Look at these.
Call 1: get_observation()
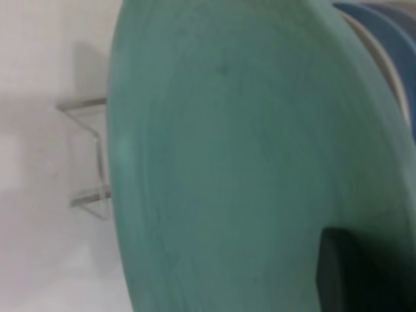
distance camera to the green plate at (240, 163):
7.9 inches
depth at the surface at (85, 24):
13.8 inches
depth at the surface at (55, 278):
14.3 inches
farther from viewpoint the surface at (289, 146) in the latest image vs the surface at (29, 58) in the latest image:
the surface at (29, 58) in the latest image
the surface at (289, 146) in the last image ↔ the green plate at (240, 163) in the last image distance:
1.6 inches
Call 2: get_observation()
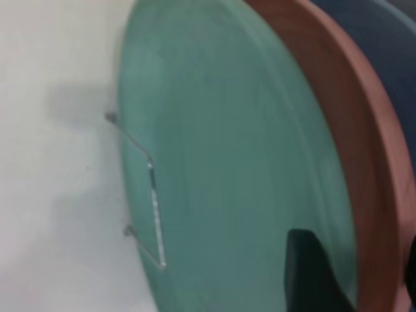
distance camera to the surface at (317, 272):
3.8 inches
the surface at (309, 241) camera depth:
4.5 inches
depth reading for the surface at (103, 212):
11.8 inches
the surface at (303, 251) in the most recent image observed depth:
4.2 inches
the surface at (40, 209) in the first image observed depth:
13.8 inches
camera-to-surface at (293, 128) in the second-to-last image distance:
6.2 inches
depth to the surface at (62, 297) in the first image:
14.5 inches
